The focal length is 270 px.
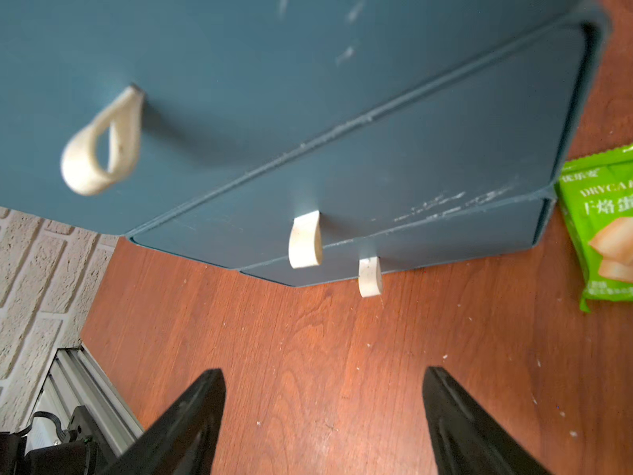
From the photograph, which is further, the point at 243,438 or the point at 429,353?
the point at 243,438

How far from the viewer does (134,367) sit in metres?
0.380

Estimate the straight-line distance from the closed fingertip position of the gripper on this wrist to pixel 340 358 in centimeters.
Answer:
12.1

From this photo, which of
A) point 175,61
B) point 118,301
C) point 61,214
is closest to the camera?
point 175,61

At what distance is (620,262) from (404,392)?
0.436ft

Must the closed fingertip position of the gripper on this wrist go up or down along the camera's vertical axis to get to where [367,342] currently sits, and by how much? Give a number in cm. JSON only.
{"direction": "down", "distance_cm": 2.4}

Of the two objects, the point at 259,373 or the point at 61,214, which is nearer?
the point at 61,214

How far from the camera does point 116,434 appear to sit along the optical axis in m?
0.356

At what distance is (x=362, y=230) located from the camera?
130mm

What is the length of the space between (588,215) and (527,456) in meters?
0.131

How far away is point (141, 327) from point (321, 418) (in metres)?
0.327

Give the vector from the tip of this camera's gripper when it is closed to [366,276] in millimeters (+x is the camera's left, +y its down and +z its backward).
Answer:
(-27, -27, -70)

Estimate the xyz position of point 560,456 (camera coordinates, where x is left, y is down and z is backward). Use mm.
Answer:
(-120, 101, -128)

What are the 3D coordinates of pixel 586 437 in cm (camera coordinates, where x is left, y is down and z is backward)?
(-13.0, 9.0, -12.4)

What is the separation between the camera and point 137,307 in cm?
42.6

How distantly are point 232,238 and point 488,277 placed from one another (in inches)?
6.19

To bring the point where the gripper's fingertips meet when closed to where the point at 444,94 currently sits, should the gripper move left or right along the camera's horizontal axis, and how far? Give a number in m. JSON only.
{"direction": "right", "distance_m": 0.024}

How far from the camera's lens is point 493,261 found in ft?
0.546

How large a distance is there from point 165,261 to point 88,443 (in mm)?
232

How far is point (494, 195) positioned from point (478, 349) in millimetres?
104

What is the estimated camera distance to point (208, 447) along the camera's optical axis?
0.082m

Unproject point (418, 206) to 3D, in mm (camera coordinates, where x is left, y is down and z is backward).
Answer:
(-41, -12, -105)

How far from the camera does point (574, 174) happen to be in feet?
0.469

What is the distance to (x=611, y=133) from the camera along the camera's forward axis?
150 mm

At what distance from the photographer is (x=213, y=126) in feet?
0.223

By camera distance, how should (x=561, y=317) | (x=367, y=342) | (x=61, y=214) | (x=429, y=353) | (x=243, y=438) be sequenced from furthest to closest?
(x=243, y=438) → (x=367, y=342) → (x=429, y=353) → (x=561, y=317) → (x=61, y=214)

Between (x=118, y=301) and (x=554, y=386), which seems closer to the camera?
(x=554, y=386)
